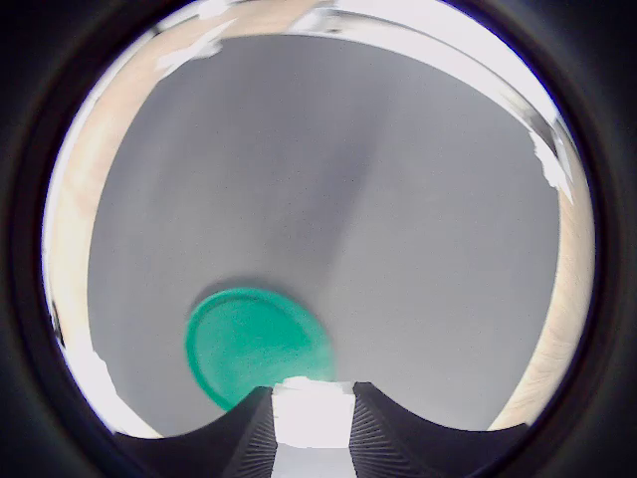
Find the depth of the spot at pixel (345, 166). Reply in plain English.
Its depth is about 142 mm.

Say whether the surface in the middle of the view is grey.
Yes, the surface in the middle is grey.

The spot at pixel (156, 382) is how far from the green lid located at (257, 344)? Reply in plain English.
Roughly 103 mm.

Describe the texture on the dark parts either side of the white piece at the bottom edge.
They have a ribbed texture with narrow parallel ridges.

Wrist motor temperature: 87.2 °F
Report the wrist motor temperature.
87.2 °F

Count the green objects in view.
One green object.

Work out how far the spot at pixel (515, 300) is from the spot at pixel (475, 140). Reply in plain English.
Around 107 mm, point to point.

